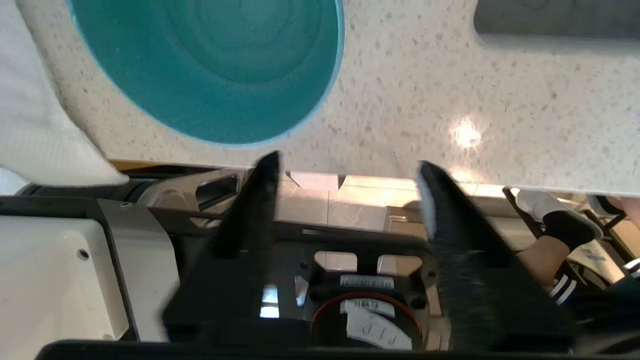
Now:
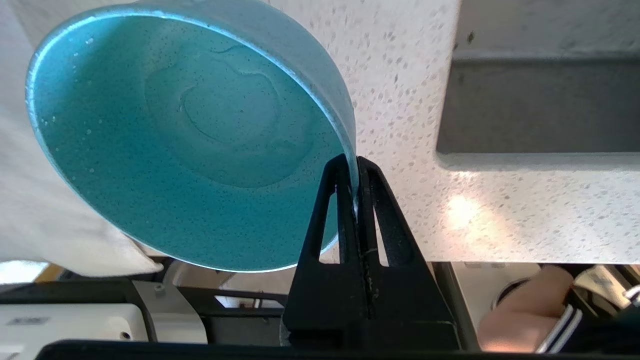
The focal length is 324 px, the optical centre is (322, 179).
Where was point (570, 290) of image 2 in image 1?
[565, 262]
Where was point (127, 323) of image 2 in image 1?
[84, 239]
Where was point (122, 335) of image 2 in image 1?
[80, 253]
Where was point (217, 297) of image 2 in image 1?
[191, 218]
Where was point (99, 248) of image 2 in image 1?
[46, 143]
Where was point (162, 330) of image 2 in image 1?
[124, 248]
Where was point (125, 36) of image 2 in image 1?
out of view
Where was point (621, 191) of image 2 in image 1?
out of view
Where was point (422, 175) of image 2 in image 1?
[447, 54]
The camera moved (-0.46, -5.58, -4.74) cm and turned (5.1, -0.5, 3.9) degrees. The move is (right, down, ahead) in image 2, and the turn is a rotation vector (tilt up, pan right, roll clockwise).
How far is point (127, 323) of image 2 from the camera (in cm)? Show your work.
In image 1: (84, 239)
Lens distortion: small
With the camera's turn undone = (84, 239) rotated by (-5.1, 0.5, -3.9) degrees = (89, 285)
Parallax in x = 89 - 127 = -38 px
Pixels from centre = 89 - 322 = -233 px
Depth = (focal length * move right - pixels from centre * move ahead) / parallax = (324 * (-0.46) - (-233) * (-4.74)) / (-38) = (-149.04 - 1104.42) / (-38) = -1253.46 / (-38) = 33.0 cm
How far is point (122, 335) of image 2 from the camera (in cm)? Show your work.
In image 1: (80, 253)
Lens distortion: small
With the camera's turn undone = (80, 253) rotated by (-5.1, 0.5, -3.9) degrees = (85, 300)
Parallax in x = 85 - 122 = -37 px
Pixels from centre = 85 - 322 = -237 px
Depth = (focal length * move right - pixels from centre * move ahead) / parallax = (324 * (-0.46) - (-237) * (-4.74)) / (-37) = (-149.04 - 1123.38) / (-37) = -1272.42 / (-37) = 34.4 cm
